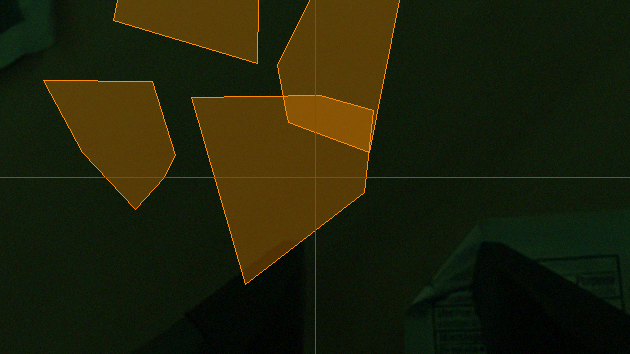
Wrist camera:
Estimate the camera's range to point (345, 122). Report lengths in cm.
12.0 centimetres
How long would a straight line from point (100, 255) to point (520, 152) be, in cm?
8.9 centimetres
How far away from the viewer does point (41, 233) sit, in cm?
13.2 centimetres
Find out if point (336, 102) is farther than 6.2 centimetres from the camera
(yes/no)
Yes
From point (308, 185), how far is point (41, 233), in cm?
6.0 centimetres
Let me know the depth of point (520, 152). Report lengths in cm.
11.2 centimetres
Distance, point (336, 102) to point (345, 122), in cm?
0.5 centimetres
